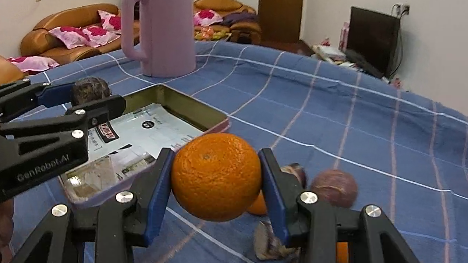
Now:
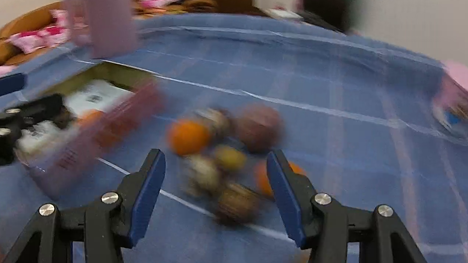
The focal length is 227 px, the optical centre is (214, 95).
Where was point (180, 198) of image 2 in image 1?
[246, 257]
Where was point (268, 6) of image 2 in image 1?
[315, 41]
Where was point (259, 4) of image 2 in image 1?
[304, 37]
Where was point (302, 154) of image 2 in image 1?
hidden
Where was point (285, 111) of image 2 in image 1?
[347, 170]
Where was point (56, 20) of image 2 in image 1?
[100, 21]
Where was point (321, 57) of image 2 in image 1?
[380, 113]
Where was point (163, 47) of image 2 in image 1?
[220, 77]
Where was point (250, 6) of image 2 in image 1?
[297, 38]
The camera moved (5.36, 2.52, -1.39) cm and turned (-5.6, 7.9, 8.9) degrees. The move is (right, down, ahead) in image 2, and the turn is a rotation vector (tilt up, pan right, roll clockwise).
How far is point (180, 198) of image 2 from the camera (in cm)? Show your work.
Same point in image 1: (246, 257)
Lens distortion: too large to triangulate
Depth ≈ 18.1 cm
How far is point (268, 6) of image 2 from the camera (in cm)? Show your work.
Same point in image 1: (315, 41)
Lens distortion: too large to triangulate
Depth ≈ 368.0 cm
